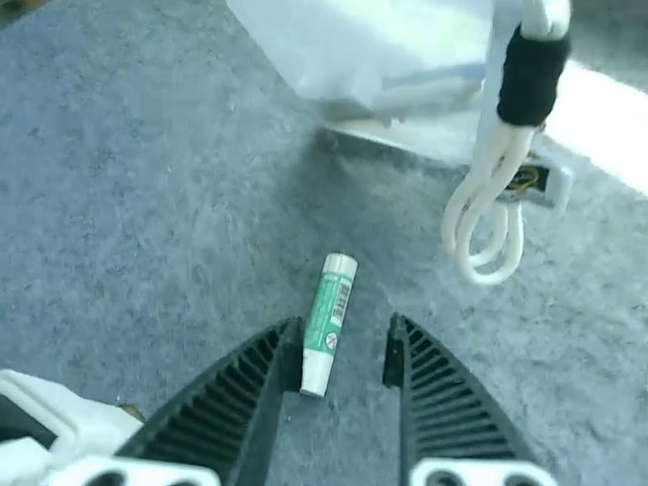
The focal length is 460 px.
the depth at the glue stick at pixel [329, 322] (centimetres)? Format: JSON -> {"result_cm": 25.4}
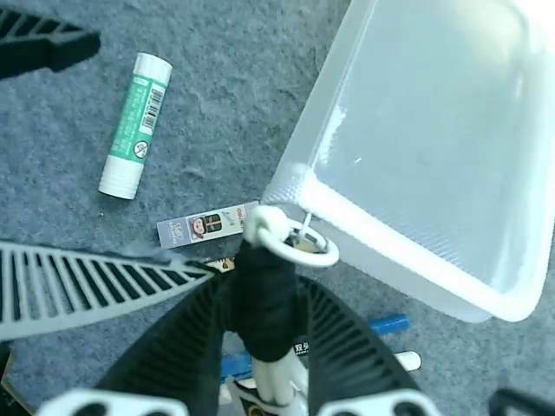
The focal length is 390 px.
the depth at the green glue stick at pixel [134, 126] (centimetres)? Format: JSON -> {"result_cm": 22.1}
